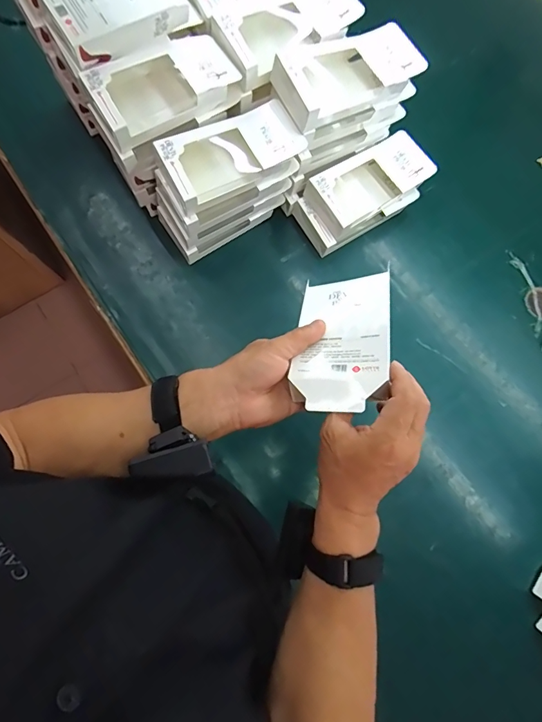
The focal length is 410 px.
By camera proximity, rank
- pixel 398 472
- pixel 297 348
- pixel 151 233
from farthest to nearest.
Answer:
pixel 151 233 → pixel 297 348 → pixel 398 472

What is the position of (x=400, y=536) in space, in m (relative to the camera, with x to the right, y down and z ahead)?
(0.189, 0.256, 0.605)

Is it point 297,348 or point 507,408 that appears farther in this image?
point 507,408

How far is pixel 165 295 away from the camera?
67.4 centimetres

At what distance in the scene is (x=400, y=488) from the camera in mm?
614

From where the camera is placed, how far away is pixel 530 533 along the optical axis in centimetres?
60.4

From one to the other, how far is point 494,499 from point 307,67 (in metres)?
0.66

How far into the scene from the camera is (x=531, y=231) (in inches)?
28.39

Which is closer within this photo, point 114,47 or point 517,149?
point 114,47

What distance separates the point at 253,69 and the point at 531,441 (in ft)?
2.20

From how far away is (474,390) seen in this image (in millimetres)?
647

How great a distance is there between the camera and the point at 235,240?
2.334ft

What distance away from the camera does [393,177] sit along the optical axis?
26.34 inches

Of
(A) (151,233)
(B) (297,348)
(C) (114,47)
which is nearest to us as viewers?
(B) (297,348)

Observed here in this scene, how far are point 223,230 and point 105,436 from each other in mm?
403

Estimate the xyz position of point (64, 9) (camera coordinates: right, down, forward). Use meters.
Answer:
(-0.249, -0.423, 0.499)

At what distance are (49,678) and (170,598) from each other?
3.99 inches

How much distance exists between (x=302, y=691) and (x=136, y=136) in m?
0.62

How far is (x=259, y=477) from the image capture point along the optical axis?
0.62 m

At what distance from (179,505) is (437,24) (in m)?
1.31

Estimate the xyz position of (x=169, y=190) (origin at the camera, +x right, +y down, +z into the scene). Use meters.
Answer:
(-0.146, -0.245, 0.597)

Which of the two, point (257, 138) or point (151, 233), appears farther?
point (151, 233)

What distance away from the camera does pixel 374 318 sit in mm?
418
